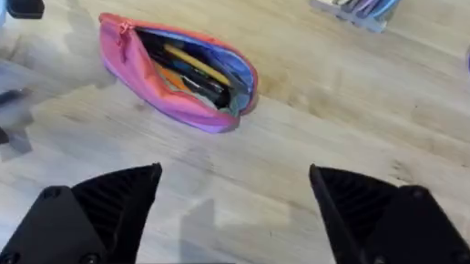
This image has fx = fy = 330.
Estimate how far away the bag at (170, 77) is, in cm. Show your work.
Actual span: about 10.5 cm
Opposite edges: (158, 109), (189, 30)
Span in the image = sqrt((189 - 158)^2 + (109 - 30)^2) = 85 px
Depth = focal length * actual span / span in the image = 330 * 10.5 / 85 = 40.8 cm
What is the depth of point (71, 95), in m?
0.470
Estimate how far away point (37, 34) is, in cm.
48.7
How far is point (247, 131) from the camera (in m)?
0.477
